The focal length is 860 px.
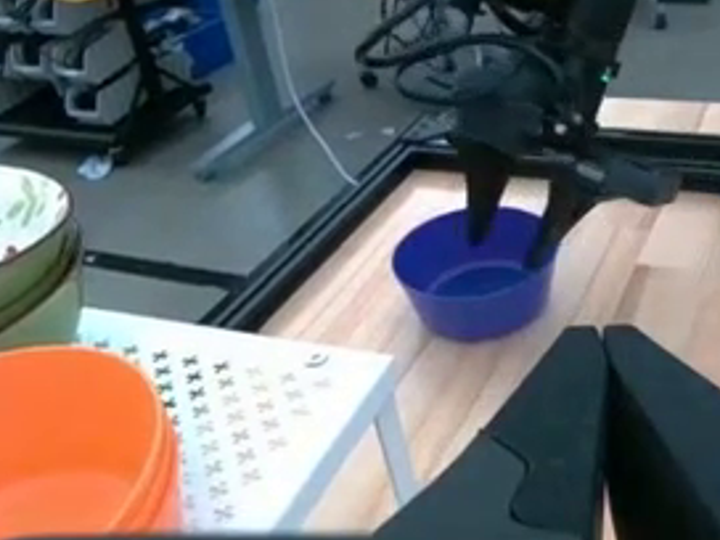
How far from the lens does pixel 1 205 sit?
390 mm

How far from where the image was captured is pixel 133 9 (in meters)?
3.359

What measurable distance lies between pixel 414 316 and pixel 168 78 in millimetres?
3133

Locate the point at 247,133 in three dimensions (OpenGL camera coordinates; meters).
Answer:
(-0.397, 0.504, -3.262)

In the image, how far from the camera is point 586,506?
6.2 cm

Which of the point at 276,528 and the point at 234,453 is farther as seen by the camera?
the point at 234,453

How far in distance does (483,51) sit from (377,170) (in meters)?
0.314

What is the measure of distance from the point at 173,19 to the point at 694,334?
3396mm

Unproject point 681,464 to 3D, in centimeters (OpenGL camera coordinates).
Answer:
(2.6, -1.6, -6.6)

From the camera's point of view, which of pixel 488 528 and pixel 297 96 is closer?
pixel 488 528

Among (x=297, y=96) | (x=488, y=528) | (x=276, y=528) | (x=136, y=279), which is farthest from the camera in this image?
(x=297, y=96)

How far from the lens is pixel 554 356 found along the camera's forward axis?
93mm

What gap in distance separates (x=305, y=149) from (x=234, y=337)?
2.811m

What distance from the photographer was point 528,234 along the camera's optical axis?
24.64 inches

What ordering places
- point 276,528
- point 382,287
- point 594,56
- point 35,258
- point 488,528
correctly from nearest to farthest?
point 488,528 → point 276,528 → point 35,258 → point 594,56 → point 382,287

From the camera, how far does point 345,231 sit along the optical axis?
757 mm

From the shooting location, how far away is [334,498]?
1.674 ft

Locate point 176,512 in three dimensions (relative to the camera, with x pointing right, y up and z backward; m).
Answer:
(-0.050, -0.068, -0.259)

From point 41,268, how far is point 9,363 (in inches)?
1.74

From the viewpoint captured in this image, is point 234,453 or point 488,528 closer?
point 488,528

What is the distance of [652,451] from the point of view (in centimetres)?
7.4

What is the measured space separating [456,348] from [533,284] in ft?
0.236

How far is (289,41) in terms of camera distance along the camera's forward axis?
393.2 centimetres
